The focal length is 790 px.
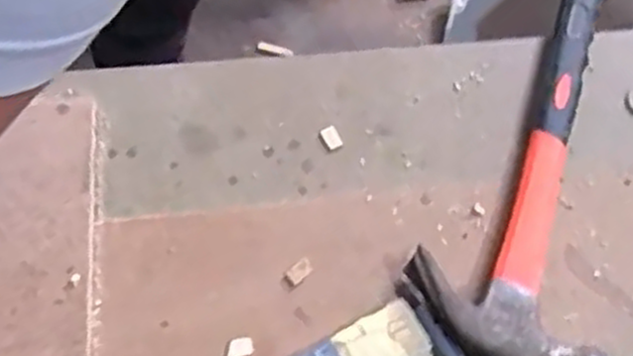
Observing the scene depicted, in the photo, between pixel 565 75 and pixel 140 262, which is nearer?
pixel 140 262

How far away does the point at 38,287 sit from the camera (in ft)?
1.310

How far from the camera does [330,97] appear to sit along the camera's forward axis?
0.456 m

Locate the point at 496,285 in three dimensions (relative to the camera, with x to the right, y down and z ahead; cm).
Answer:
(8.8, 5.2, 39.4)

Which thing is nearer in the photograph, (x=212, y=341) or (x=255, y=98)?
(x=212, y=341)

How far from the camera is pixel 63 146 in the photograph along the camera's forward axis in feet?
1.420

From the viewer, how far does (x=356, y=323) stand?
394mm

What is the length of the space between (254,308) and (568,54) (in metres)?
0.237

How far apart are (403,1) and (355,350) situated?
1.185 meters

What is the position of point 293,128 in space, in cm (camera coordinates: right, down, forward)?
(-1.3, -2.8, 44.8)

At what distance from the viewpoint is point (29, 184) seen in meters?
0.419

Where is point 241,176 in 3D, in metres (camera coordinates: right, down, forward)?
(-0.041, -0.002, 0.435)

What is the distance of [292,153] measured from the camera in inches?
17.44

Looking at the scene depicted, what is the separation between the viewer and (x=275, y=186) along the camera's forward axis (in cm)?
43.4

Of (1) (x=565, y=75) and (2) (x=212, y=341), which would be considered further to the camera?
(1) (x=565, y=75)

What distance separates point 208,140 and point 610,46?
9.83 inches

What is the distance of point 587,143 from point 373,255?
0.474 feet

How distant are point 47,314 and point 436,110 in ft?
0.779

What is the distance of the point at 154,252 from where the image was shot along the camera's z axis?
0.414 m

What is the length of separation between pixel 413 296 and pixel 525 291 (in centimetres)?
5.5

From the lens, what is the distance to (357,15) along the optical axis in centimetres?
147.1
